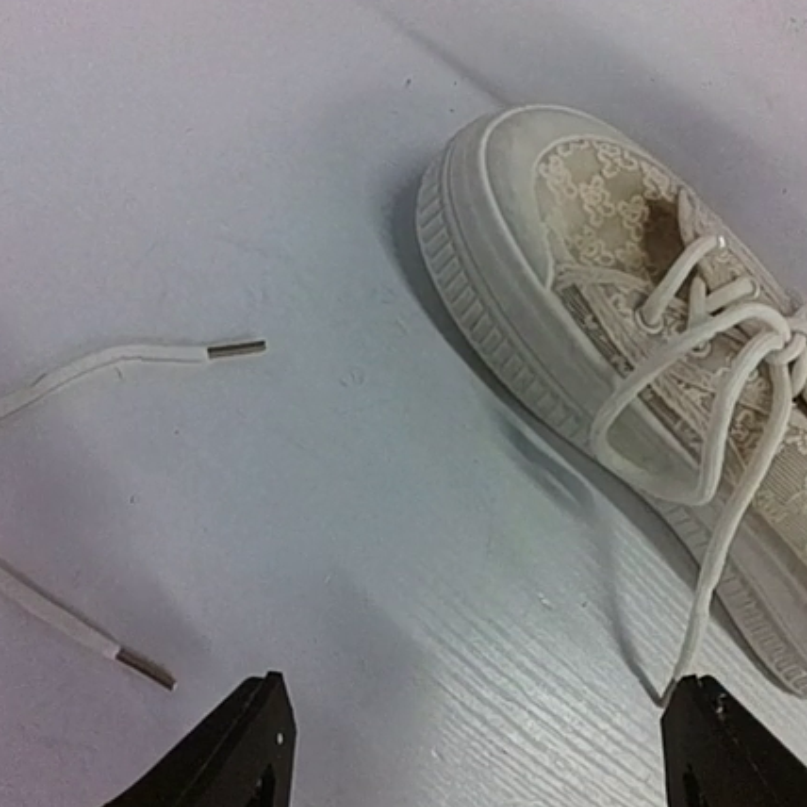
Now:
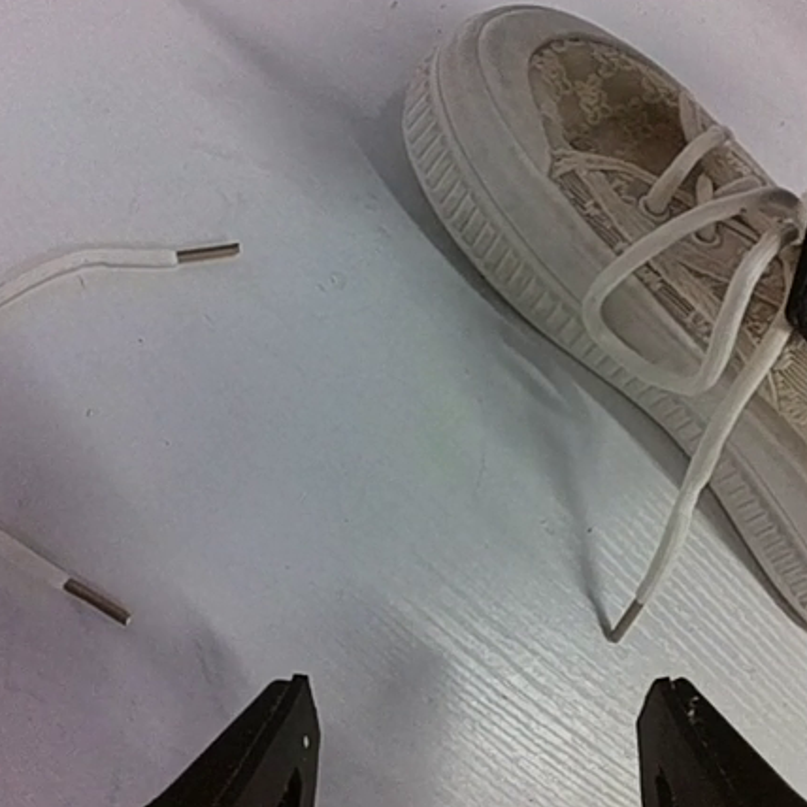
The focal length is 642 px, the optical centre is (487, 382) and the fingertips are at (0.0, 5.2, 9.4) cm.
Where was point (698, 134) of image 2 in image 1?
[695, 238]
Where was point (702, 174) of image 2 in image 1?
[696, 277]
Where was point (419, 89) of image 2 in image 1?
[431, 192]
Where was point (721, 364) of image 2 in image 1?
[716, 476]
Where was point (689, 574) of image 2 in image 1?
[674, 642]
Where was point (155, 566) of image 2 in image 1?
[198, 639]
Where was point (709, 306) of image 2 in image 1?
[696, 416]
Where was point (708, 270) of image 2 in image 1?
[696, 381]
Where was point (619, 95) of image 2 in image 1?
[621, 193]
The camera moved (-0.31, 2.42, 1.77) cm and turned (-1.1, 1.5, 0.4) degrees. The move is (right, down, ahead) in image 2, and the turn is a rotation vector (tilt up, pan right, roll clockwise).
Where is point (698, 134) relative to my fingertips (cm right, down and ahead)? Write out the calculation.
Match in image 1: (695, 238)
Lens distortion: too large to triangulate
Depth by eye ≈ 18.2 cm
Right of the camera ≈ 6.6 cm
Down from the camera ≈ -7.7 cm
From the fingertips = (right, down, depth) - fingertips = (6.6, -7.7, 18.2) - (0.0, 5.2, 9.4) = (6.6, -12.9, 8.8) cm
Is that point where the fingertips would close? no
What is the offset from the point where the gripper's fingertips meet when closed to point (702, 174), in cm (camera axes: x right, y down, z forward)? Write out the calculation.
Match in image 1: (696, 277)
Lens distortion: too large to triangulate
Depth by eye ≈ 17.6 cm
Right of the camera ≈ 6.4 cm
Down from the camera ≈ -6.1 cm
From the fingertips = (right, down, depth) - fingertips = (6.4, -6.1, 17.6) - (0.0, 5.2, 9.4) = (6.4, -11.3, 8.2) cm
Is that point where the fingertips would close? no
